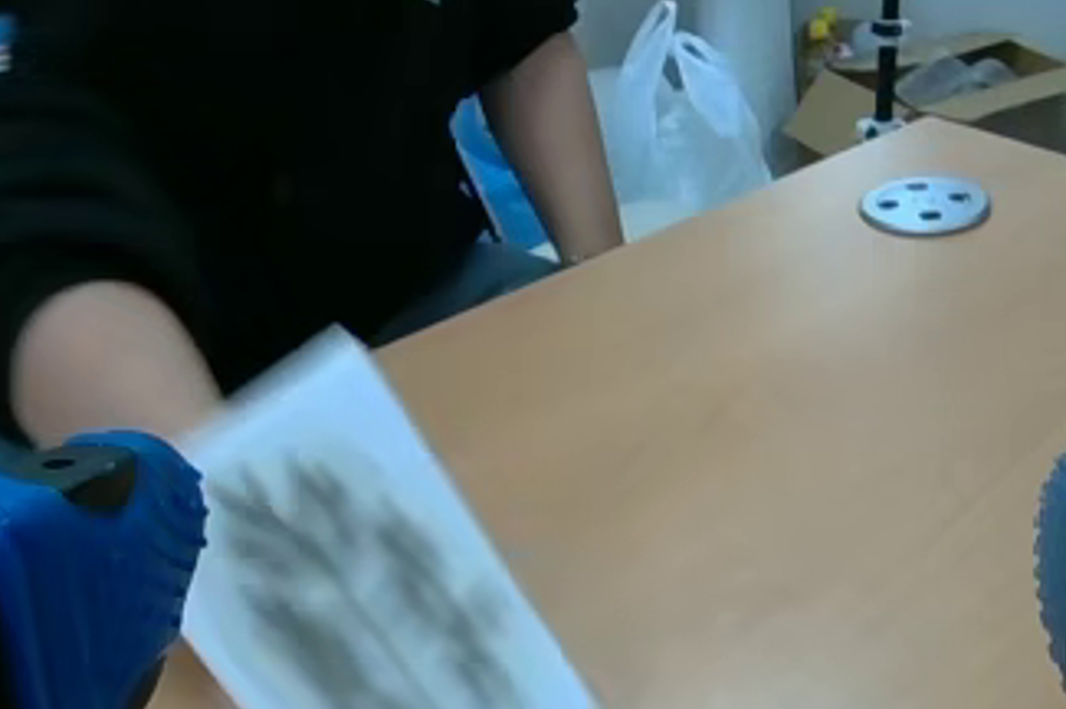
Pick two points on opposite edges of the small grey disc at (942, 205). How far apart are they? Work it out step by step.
Physical size ≈ 7.6 cm
Opposite edges: (861, 205), (988, 205)
Apparent size = 988 − 861 = 127 px
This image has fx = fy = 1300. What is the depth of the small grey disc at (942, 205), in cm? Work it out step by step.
Distance from the camera = focal length × physical size ÷ apparent size = 1300 × 7.6 ÷ 127 = 77.8 cm
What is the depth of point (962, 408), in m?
0.612
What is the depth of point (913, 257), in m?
0.741
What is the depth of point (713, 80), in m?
2.136
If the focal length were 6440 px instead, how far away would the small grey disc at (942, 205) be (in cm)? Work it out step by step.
Distance from the camera = focal length × physical size ÷ apparent size = 6440 × 7.6 ÷ 127 = 385.4 cm
